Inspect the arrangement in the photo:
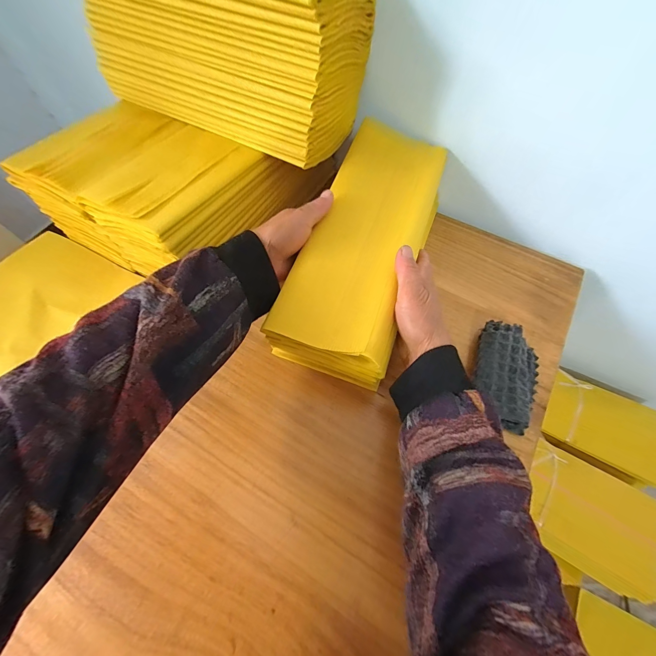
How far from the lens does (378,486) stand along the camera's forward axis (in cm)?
31.2

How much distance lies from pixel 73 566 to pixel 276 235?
357mm

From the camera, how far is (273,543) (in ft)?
0.961

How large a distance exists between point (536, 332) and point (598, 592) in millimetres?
661

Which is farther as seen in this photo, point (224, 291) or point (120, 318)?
point (224, 291)

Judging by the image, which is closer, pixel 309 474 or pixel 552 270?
pixel 309 474

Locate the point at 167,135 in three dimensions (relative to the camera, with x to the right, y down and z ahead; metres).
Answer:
(-0.197, -0.237, 0.382)

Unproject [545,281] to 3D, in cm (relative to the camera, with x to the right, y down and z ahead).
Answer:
(29.5, -6.4, 42.3)

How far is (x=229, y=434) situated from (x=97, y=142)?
37.2 cm

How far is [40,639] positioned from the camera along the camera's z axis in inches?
10.24

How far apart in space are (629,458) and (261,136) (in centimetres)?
76.2

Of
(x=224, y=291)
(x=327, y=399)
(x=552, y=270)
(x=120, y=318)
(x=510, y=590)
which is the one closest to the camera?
(x=510, y=590)

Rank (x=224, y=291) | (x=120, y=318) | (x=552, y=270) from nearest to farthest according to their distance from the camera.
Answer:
(x=120, y=318), (x=224, y=291), (x=552, y=270)

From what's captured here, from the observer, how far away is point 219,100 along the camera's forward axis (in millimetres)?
364

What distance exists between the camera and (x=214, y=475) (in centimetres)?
32.0

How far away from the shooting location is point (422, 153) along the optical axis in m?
0.397

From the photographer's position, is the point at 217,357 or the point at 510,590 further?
the point at 217,357

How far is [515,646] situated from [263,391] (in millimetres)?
279

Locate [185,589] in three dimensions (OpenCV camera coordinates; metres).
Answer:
(-0.126, 0.232, 0.277)

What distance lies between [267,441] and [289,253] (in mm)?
200

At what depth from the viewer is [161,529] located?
29.8 cm

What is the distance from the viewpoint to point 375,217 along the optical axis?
354 mm

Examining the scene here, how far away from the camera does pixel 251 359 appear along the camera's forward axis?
0.378 meters
